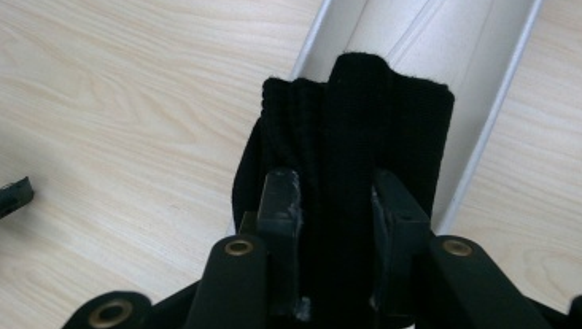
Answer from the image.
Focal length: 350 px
**Question:** For this image, determine the depth of the long white tray at (x=471, y=37). Measure in cm. Number only.
**Answer:** 26.7

**Question:** For this image, determine the depth of the spot at (x=436, y=42). Measure in cm. Number only.
**Answer:** 27.1

**Question:** For this image, determine the depth of the spot at (x=401, y=234). Measure in cm. Number only.
**Answer:** 7.5

**Question:** For this image, determine the depth of the black ribbed cloth at (x=355, y=132). Measure in cm. Number only.
**Answer:** 10.1

**Question:** For this image, determine the depth of the spot at (x=307, y=51). Measure in cm. Number only.
**Answer:** 19.1

**Question:** For this image, determine the depth of the spot at (x=315, y=139). Measure in cm. Number only.
**Answer:** 10.7

**Question:** From where this photo was taken, how far away is the spot at (x=197, y=124) (cm)? Number only.
**Answer:** 30.1

**Question:** Of the two, the spot at (x=228, y=278) and the spot at (x=56, y=286), which one is farther back?
**Answer:** spot at (x=56, y=286)

